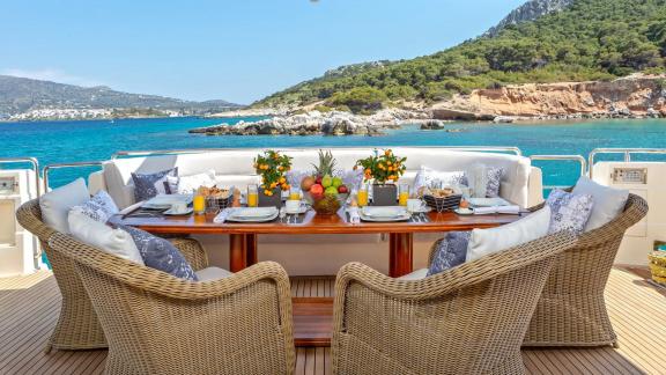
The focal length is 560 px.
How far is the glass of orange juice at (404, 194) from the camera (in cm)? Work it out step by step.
Edges: (404, 184), (403, 206)
Real span ≈ 12.1 cm
Span in pixels = √((404 − 403)² + (206 − 184)²) = 22 px
Depth = focal length × real span / span in pixels = 560 × 12.1 / 22 = 308.0 cm
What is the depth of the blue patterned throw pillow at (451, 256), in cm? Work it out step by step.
Edges: (470, 231), (427, 275)
Real span ≈ 19.2 cm
Span in pixels = √((470 − 427)² + (275 − 231)²) = 62 px
Depth = focal length × real span / span in pixels = 560 × 19.2 / 62 = 173.4 cm
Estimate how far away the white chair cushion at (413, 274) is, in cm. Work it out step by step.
Edges: (399, 279), (427, 269)
Real span ≈ 12.6 cm
Span in pixels = √((427 − 399)² + (279 − 269)²) = 30 px
Depth = focal length × real span / span in pixels = 560 × 12.6 / 30 = 235.2 cm
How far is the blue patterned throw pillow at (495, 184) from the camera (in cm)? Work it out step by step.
Edges: (495, 167), (492, 197)
Real span ≈ 21.5 cm
Span in pixels = √((495 − 492)² + (197 − 167)²) = 30 px
Depth = focal length × real span / span in pixels = 560 × 21.5 / 30 = 401.3 cm
